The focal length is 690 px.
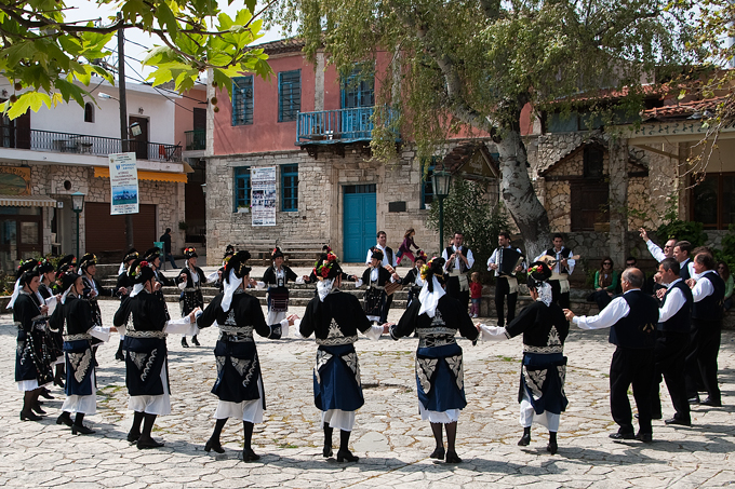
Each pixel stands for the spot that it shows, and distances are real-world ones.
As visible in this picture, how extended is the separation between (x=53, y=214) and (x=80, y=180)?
1.78m

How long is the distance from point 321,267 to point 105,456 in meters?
2.52

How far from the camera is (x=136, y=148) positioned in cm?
3097

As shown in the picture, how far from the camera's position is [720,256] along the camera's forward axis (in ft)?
44.5

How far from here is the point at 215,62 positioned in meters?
5.09

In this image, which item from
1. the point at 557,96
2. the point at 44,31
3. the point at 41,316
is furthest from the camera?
the point at 557,96

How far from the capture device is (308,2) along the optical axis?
1504 centimetres

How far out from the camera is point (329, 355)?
614cm

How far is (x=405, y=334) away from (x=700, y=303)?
3500 mm

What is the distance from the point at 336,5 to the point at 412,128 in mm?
3226

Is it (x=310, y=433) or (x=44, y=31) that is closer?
(x=44, y=31)

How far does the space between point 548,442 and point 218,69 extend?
428 centimetres

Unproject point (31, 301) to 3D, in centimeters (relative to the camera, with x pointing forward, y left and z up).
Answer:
(777, 378, -64)

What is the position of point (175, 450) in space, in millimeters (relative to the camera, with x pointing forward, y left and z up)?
(6207, 1725, -1856)

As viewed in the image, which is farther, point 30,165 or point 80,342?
point 30,165

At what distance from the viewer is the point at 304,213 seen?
969 inches

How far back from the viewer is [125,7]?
446 centimetres

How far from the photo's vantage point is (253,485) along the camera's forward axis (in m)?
5.27

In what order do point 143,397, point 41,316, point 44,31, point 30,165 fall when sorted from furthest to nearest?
point 30,165, point 41,316, point 143,397, point 44,31

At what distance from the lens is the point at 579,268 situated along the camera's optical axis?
16172 mm

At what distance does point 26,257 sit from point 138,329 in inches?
934

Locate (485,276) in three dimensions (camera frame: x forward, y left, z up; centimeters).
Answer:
(1633, -280, -77)

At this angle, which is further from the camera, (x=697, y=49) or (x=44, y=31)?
(x=697, y=49)
